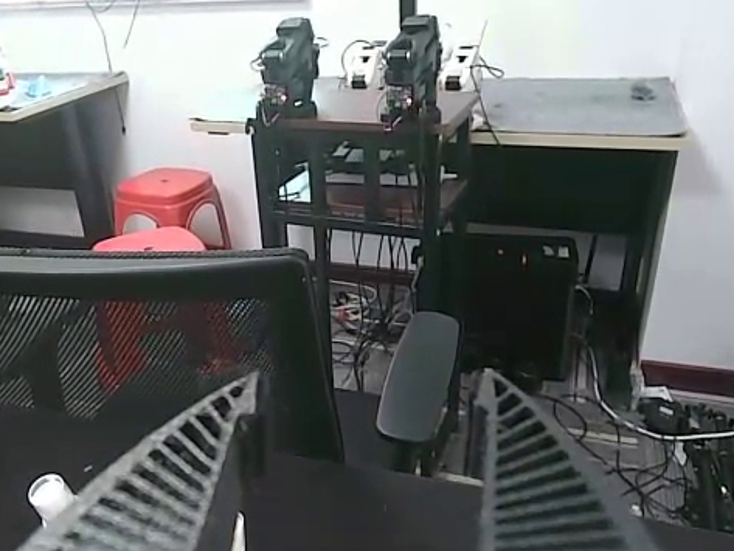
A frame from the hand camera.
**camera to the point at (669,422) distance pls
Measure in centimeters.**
154.7 cm

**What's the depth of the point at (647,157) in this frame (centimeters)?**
157.5 cm

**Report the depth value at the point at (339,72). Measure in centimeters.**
184.0 cm

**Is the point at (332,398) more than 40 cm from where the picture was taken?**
yes

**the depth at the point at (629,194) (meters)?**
1.633 m

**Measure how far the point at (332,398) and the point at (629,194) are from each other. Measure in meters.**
1.264 m

